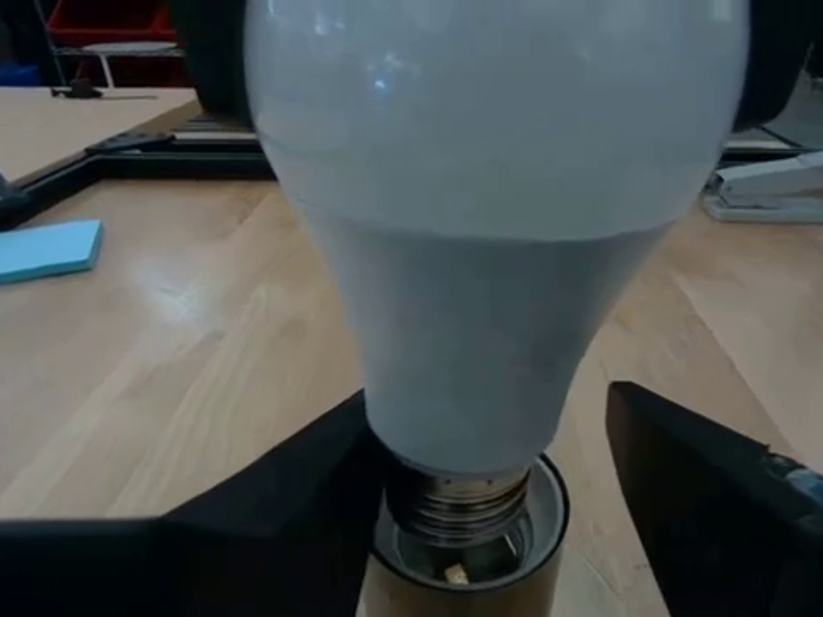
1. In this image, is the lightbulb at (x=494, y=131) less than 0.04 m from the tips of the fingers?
No
